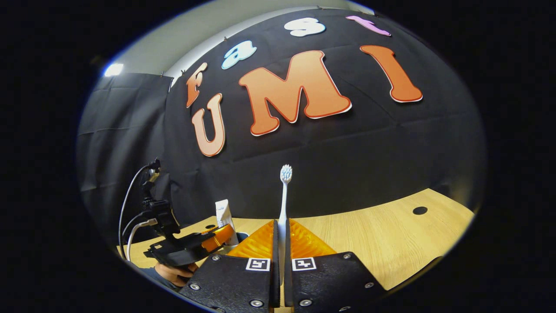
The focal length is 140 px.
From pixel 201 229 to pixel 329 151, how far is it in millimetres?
680

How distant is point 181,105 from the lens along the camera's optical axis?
0.685 m

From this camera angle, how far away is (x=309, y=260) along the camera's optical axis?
0.204 ft

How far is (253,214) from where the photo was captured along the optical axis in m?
0.601

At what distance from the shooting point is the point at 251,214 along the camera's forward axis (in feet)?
1.988

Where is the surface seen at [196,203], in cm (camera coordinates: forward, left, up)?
(70.7, 51.5, -30.4)

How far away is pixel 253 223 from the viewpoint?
0.550m

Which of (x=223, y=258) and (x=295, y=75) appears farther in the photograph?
(x=295, y=75)

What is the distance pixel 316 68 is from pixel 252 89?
0.250 m

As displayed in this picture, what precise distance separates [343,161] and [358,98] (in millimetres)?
230

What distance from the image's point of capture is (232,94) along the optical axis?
0.508 m

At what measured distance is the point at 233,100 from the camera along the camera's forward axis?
1.674 ft

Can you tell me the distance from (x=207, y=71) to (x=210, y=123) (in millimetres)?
384

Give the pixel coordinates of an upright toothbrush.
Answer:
(284,195)

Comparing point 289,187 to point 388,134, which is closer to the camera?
point 388,134

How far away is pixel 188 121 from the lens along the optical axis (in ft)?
2.218

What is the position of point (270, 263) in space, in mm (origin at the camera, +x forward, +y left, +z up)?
(63, 5, -72)

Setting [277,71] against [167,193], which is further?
[167,193]
